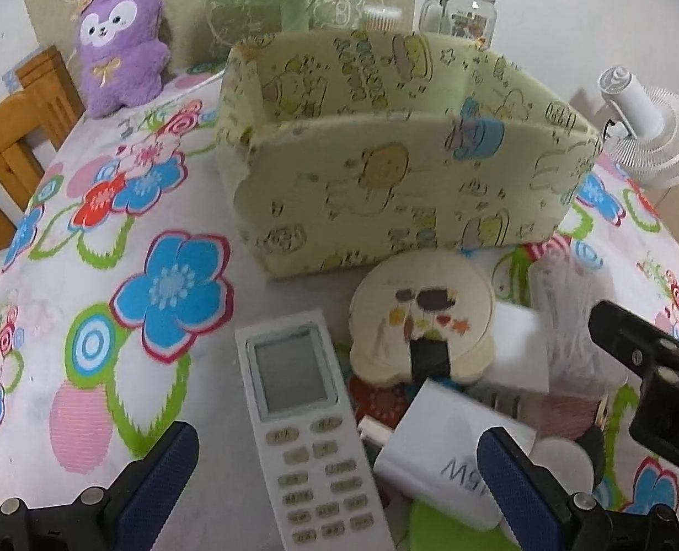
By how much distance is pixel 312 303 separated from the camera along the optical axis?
18.6cm

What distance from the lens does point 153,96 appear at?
364mm

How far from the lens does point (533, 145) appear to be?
134mm

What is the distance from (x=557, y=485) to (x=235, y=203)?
15.3 centimetres

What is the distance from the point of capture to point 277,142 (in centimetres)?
11.6

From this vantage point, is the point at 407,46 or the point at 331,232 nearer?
the point at 331,232

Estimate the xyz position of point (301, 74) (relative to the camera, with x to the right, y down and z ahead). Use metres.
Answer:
(-0.028, -0.157, 0.227)

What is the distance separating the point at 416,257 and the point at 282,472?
0.420 ft

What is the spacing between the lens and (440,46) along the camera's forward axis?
22.1 centimetres

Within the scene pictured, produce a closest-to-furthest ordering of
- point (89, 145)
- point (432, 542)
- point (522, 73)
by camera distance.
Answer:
point (432, 542)
point (522, 73)
point (89, 145)

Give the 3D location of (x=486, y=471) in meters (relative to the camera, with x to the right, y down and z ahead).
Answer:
(0.050, 0.064, 0.092)

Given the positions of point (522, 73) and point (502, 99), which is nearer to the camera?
point (522, 73)

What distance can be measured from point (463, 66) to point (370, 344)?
246 millimetres

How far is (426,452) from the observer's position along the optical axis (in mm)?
114

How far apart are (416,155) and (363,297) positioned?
79 mm

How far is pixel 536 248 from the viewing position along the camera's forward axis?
0.710 ft

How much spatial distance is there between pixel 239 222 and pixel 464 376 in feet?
0.404

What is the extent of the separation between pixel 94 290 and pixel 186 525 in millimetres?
167

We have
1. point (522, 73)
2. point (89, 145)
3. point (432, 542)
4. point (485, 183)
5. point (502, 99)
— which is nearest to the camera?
point (432, 542)

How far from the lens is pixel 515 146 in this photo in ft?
0.441

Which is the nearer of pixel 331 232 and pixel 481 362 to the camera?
pixel 481 362

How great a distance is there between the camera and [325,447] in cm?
12.5

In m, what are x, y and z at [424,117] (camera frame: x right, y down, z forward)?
(0.033, -0.063, 0.120)
